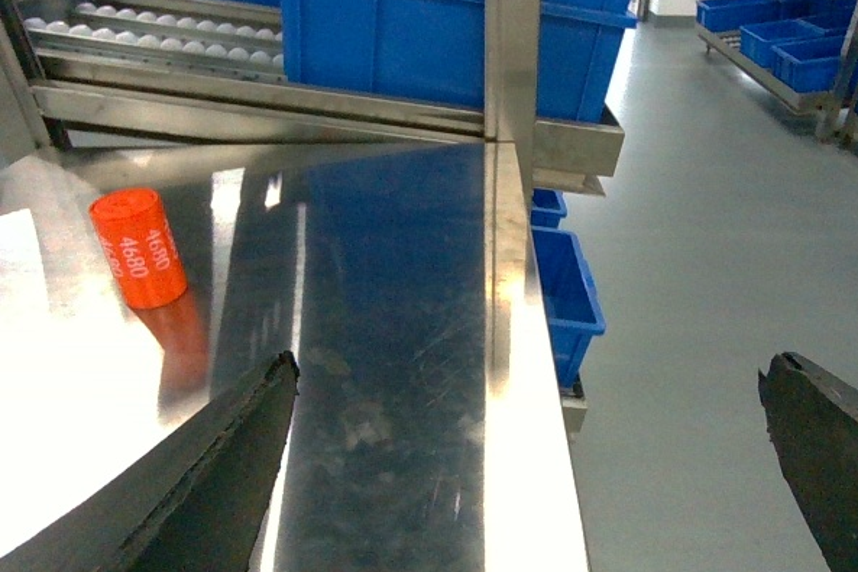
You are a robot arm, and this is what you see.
The capacitor located at (139, 246) within 250mm of the fingers' ends? Write 1 for yes and 0 for no.
0
